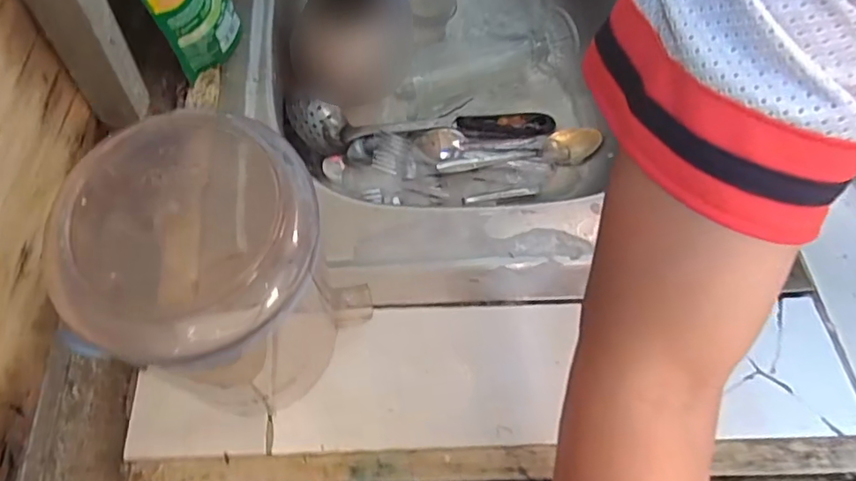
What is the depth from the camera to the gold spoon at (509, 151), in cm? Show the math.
Edge pixels: (440, 155), (601, 145)
Actual size across the view ≈ 17.2 cm
Apparent size = sqrt((601 - 440)^2 + (155 - 145)^2) = 161 px
Focal length ≈ 530 px
Distance = focal length * actual size / apparent size = 530 * 17.2 / 161 = 56.6 cm
